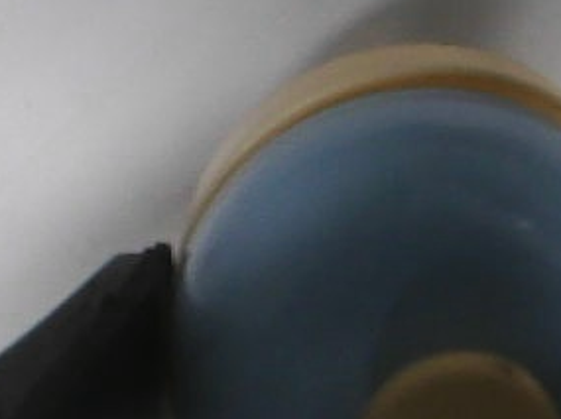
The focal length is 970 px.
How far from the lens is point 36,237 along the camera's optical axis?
0.508 ft

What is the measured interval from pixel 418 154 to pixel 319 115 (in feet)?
0.05

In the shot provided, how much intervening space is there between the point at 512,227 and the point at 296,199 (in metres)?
0.02

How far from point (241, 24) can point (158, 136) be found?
2.1cm

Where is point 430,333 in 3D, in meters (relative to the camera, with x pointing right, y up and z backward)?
(0.014, -0.011, -0.090)

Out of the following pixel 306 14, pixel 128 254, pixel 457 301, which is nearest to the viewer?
pixel 457 301

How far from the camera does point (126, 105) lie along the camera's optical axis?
0.494ft

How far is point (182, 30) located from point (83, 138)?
0.072 ft

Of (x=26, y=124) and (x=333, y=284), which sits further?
(x=26, y=124)

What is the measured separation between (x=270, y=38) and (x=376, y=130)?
0.05 metres

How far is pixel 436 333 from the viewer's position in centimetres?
9.0

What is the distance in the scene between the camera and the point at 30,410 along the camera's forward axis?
0.08 m

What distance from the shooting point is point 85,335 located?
95 millimetres

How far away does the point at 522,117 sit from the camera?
0.10m

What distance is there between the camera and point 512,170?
0.09 metres

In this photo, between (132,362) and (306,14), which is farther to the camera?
(306,14)

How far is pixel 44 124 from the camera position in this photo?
152 mm

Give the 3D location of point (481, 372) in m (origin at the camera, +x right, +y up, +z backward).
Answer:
(0.018, -0.015, -0.087)

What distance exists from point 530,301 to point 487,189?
0.037ft

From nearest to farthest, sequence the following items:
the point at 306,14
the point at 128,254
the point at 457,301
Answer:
the point at 457,301 → the point at 128,254 → the point at 306,14

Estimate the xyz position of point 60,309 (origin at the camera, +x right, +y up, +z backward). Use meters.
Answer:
(-0.021, -0.010, -0.102)

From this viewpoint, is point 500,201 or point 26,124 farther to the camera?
point 26,124

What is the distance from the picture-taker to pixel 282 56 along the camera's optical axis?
14.8 cm
